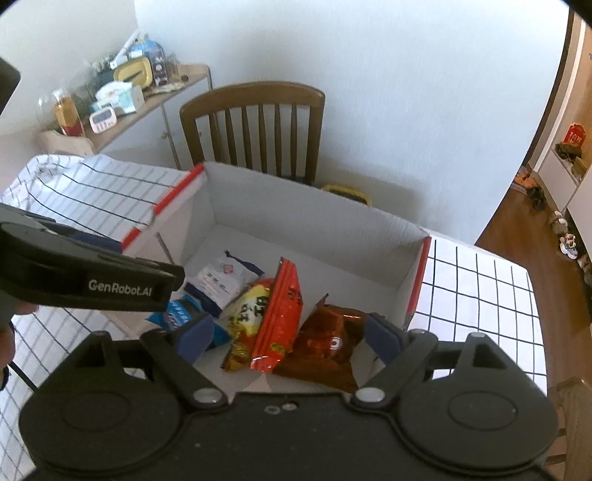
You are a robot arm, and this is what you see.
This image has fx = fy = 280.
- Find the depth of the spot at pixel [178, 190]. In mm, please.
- approx. 289 millimetres
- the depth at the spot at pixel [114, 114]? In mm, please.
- approx. 580 millimetres
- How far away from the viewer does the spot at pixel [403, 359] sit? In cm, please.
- approx. 7.1 centimetres
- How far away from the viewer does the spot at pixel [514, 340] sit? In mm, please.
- approx. 269 millimetres
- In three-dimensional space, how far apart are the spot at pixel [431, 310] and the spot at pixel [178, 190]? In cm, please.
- approx. 33.6 centimetres
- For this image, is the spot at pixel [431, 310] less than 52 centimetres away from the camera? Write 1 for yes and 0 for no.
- 1
